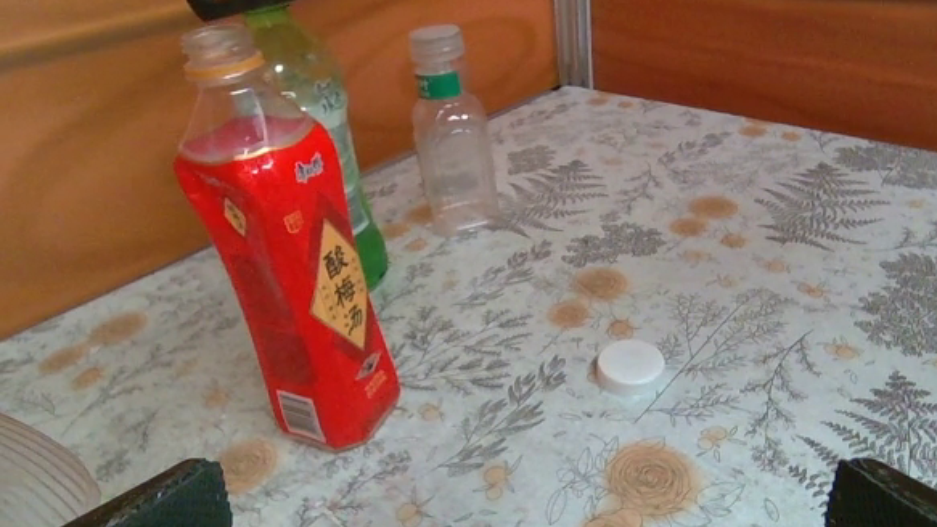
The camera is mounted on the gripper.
- closer to the fingers: the red bottle at (259, 172) or the round white cap at (630, 365)
- Closest is the red bottle.
- Give the horizontal offset in the image from the fingertips to the green bottle at (309, 76).
- Estimate: 5.2 inches to the left.
- How far ahead of your fingertips is the green bottle at (309, 76), counting only the way the gripper faces?
- Around 12.8 inches forward.
